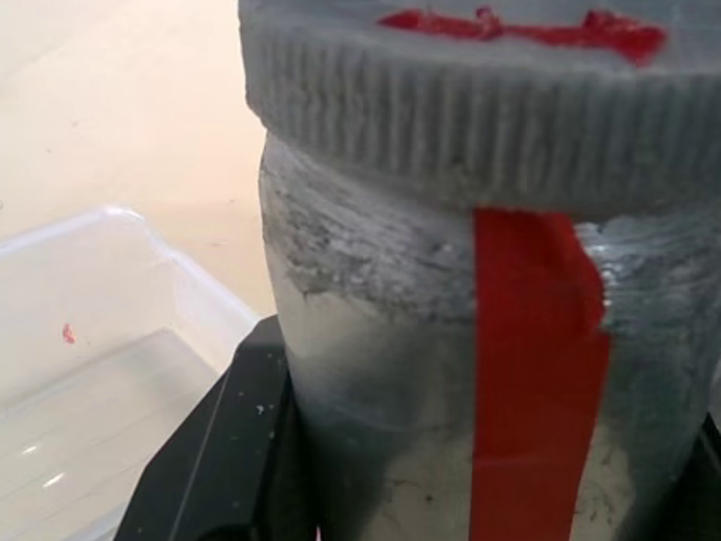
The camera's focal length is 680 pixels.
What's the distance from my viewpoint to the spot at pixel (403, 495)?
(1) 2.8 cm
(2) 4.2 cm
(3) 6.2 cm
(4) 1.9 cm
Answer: 3
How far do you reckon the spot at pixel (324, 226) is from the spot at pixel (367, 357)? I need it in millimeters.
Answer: 12 mm
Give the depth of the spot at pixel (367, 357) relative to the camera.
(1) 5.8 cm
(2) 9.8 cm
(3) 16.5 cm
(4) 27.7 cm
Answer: 1
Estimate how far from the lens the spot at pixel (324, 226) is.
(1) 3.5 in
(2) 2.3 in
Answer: 2
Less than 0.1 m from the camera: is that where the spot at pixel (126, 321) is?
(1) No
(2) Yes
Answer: 1
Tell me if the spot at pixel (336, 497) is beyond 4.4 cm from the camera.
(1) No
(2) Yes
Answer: 2
